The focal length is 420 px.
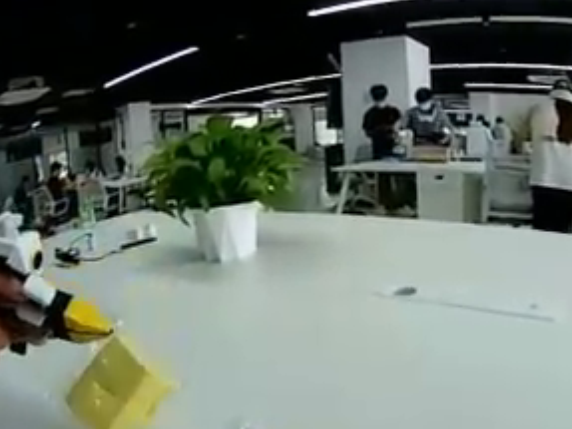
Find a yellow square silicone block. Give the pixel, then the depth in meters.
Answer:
[120, 392], 0.328 meters

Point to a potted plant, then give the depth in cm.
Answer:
[222,182], 89.2 cm

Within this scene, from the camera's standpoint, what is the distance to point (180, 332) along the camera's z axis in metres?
0.59

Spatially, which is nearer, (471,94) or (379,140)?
(379,140)

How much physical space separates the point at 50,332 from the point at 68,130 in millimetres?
6928

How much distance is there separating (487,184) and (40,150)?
6260 millimetres

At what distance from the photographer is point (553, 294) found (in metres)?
0.58

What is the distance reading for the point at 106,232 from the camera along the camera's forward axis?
153.2cm

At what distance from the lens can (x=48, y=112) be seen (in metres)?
5.98

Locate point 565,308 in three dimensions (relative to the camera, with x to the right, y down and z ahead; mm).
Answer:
(422, 129, 526)

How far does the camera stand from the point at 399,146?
4773 mm

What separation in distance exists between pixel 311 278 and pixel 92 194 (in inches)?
232.99

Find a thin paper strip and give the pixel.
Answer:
[477,306]

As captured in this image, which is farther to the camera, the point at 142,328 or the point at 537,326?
the point at 142,328

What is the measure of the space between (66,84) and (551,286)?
698.9cm

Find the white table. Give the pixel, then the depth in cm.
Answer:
[509,424], 30.8 cm

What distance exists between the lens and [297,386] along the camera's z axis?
42.5 cm

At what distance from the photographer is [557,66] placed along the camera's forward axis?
17.549 ft

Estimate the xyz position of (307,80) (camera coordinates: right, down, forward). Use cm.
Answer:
(28.0, -204.9, 620.6)

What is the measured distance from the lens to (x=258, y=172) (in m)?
0.91

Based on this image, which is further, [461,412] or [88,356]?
[88,356]
